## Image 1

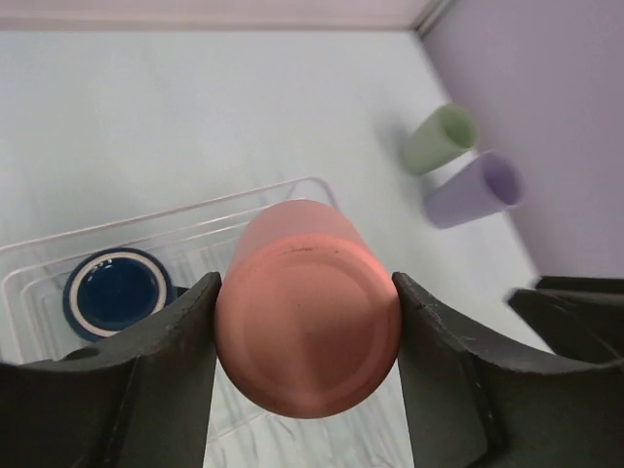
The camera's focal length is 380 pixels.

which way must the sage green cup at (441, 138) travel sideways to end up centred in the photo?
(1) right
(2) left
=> (2)
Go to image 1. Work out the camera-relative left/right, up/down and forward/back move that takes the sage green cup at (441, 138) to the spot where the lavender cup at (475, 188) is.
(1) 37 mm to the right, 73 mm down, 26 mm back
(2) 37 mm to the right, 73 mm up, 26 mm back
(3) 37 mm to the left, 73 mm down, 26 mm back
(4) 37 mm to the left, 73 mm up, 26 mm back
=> (1)
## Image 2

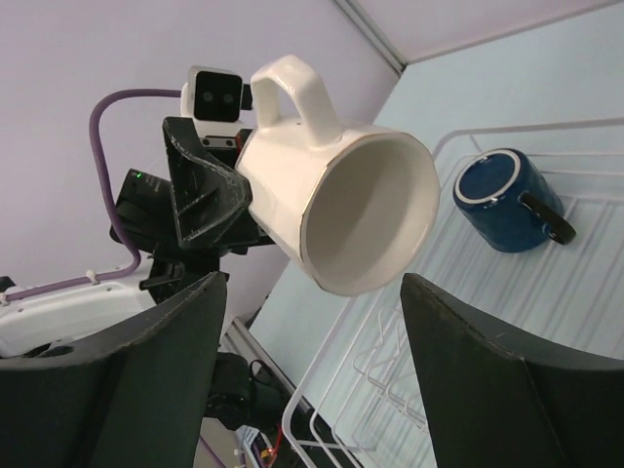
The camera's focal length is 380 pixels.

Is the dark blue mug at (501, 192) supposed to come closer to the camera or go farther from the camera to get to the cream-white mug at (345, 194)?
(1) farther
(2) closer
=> (2)
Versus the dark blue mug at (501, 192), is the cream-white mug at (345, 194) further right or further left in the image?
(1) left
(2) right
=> (1)
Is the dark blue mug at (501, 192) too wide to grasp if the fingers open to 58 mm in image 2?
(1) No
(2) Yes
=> (2)
